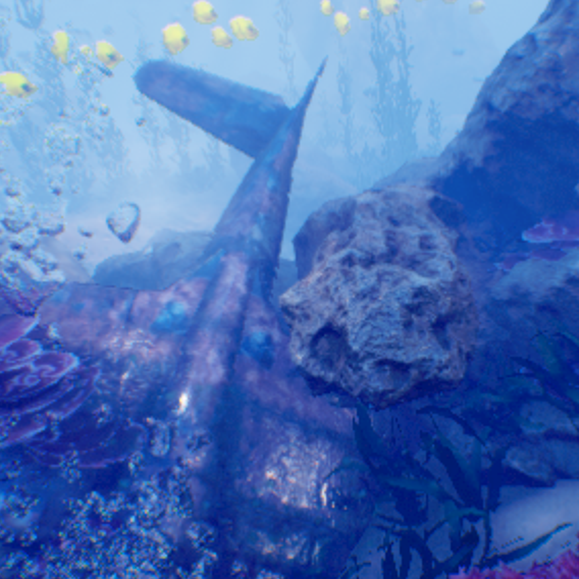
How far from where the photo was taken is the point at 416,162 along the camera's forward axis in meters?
12.4

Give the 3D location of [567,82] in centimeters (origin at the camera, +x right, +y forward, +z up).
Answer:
(351, 795, 257)

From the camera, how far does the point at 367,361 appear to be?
18.5 feet

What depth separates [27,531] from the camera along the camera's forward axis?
19.9 feet

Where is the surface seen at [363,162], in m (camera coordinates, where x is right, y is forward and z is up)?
(3.50, 29.39, 5.63)

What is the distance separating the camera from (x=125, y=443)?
6.39 m

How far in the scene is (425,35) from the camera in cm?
3965

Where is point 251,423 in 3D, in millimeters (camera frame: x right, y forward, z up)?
(-369, 7080, -1464)

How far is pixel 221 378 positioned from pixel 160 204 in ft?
60.4

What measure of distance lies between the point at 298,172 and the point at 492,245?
14982 millimetres

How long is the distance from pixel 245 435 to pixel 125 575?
1918 millimetres

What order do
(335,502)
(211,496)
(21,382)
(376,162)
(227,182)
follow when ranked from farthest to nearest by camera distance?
1. (376,162)
2. (227,182)
3. (335,502)
4. (211,496)
5. (21,382)

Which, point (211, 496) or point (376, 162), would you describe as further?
point (376, 162)

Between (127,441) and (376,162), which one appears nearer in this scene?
(127,441)

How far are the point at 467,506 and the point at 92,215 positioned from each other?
20.6m

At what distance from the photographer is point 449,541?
20.8 feet

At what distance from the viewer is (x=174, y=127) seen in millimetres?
27879

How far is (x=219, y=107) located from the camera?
11004mm

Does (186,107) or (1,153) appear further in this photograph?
(1,153)

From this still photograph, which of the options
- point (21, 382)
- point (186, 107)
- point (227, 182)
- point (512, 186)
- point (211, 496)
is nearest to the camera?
point (21, 382)

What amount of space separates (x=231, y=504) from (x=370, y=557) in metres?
1.56

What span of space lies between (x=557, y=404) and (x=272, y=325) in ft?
10.9

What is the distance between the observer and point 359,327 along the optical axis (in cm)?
572
